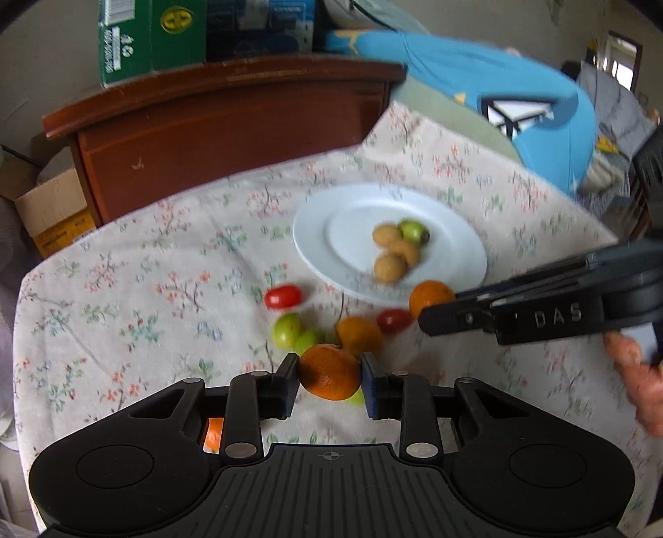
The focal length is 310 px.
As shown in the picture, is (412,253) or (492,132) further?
(492,132)

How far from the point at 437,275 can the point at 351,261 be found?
0.09m

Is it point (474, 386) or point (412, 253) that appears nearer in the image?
point (474, 386)

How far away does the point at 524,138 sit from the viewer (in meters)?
0.30

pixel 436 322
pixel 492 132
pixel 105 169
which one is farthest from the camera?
pixel 492 132

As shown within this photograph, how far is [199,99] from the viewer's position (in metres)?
0.28

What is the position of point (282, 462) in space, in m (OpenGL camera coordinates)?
(-0.010, -0.036, -0.056)

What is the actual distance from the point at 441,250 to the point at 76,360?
0.37m

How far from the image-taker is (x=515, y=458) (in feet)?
0.17

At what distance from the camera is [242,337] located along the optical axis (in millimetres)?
229

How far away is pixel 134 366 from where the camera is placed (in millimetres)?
197

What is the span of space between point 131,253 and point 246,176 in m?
0.18

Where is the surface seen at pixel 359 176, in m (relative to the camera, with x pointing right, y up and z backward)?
(0.039, 0.157, -0.422)

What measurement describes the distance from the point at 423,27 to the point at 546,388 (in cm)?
62.9

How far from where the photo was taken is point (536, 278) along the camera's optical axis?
6.67 inches

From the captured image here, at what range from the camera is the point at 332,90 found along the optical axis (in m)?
0.37

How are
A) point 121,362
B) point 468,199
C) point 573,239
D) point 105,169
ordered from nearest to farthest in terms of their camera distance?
point 121,362 < point 105,169 < point 573,239 < point 468,199

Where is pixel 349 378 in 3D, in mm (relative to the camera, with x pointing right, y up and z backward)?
(8, -42, -138)

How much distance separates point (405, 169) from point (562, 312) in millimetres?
409

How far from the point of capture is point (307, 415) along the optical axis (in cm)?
19.0

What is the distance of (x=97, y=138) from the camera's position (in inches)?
9.03

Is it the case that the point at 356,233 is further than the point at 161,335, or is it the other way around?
the point at 356,233

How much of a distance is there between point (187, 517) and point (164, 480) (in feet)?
0.04
